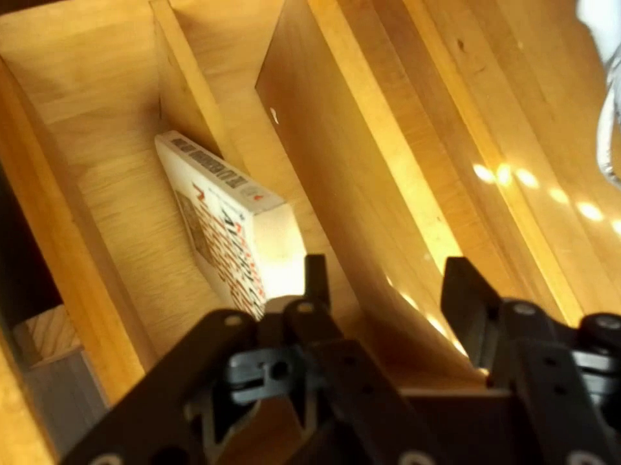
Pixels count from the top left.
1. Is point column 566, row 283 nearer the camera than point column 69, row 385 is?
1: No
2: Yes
1
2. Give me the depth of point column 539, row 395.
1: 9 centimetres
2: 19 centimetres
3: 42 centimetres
1
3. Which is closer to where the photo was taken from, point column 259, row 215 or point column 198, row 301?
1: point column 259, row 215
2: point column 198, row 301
1
